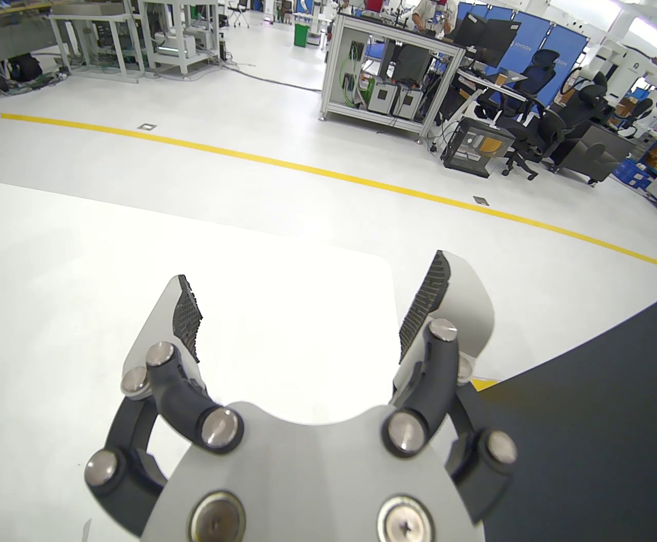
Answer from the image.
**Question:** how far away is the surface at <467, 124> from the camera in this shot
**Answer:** 2.15 m

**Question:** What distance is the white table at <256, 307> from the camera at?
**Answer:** 0.34 m

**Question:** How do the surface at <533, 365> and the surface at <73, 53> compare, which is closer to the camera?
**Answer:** The surface at <533, 365>

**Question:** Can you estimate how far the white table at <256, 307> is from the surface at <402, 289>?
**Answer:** 1.08 m

